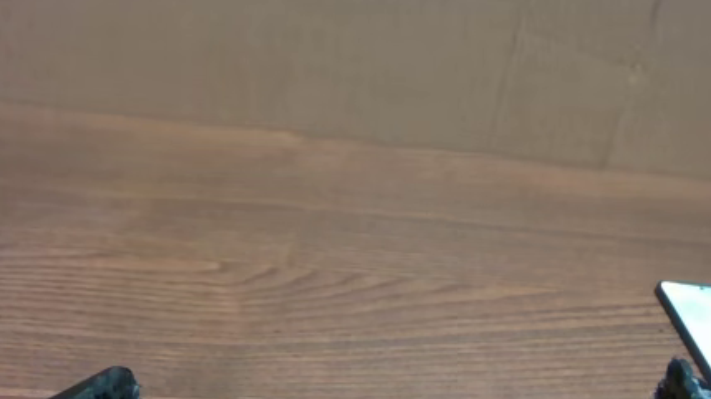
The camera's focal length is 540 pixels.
relative depth pixel x=577, y=169 wrt pixel x=604, y=365 - 27 cm
shallower of pixel x=125, y=174 and pixel x=135, y=86 - pixel x=125, y=174
pixel x=628, y=323 camera range - 38 cm
pixel x=156, y=101 z-depth - 62 cm
depth of pixel x=7, y=358 - 31 cm
pixel x=628, y=323–pixel x=135, y=86 distance - 54 cm
